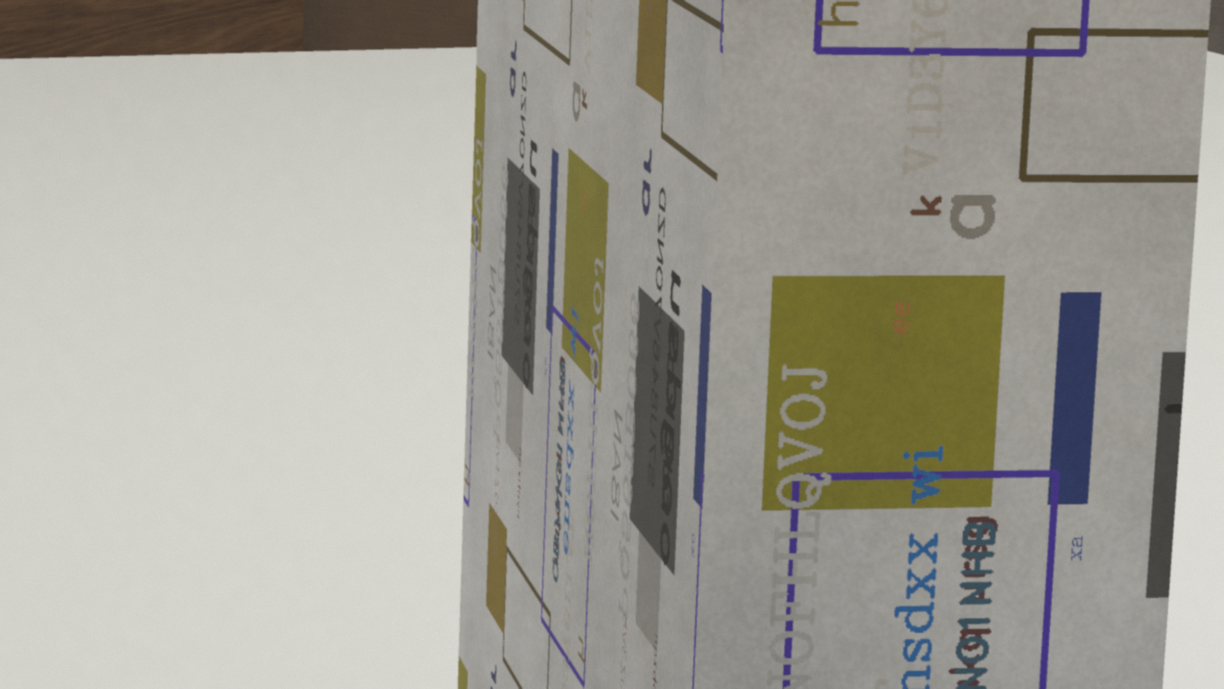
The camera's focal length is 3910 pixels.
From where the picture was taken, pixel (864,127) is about 18.3 inches away.
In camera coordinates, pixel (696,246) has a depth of 18.6 inches.
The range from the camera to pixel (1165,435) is 18.9 inches.
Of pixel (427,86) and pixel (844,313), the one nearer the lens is pixel (844,313).
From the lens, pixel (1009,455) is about 18.8 inches away.
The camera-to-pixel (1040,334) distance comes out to 18.7 inches.
